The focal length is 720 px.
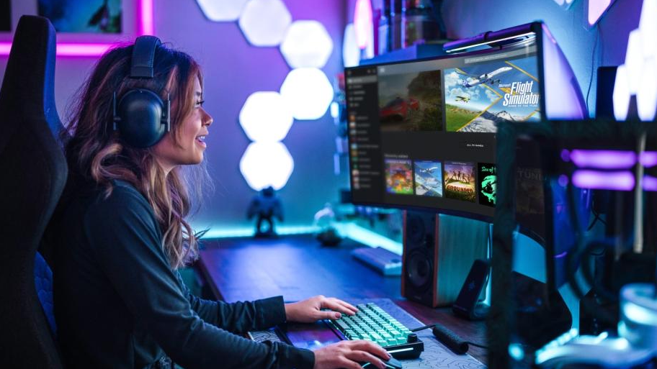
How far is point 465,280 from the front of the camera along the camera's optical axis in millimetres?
1538

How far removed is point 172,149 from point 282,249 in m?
1.16

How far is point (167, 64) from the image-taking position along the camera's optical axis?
52.7 inches

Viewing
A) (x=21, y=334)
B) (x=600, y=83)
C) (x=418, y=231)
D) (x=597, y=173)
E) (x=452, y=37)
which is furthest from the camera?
(x=452, y=37)

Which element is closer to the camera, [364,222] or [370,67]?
[370,67]

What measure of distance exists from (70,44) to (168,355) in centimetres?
181

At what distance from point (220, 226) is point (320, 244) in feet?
1.67

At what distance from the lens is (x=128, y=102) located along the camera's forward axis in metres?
1.24

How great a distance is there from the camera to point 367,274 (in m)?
2.01

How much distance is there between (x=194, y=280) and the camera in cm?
279

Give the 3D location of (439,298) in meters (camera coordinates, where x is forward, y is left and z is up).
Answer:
(1.58, -0.24, -0.25)

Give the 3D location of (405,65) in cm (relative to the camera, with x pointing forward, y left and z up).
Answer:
(171, -18, 28)

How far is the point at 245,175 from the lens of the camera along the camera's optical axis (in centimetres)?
288

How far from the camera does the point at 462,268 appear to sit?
161cm

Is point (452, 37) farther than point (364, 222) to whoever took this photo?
No

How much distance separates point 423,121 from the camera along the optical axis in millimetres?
1678

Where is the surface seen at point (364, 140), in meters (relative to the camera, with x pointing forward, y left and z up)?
(1.87, -0.09, 0.11)

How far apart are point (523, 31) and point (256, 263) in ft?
3.85

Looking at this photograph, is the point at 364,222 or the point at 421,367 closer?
the point at 421,367

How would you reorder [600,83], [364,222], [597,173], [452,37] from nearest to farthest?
[597,173] < [600,83] < [452,37] < [364,222]

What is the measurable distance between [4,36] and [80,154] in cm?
167

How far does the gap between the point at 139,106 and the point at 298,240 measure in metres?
1.53

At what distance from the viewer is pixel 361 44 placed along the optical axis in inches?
105
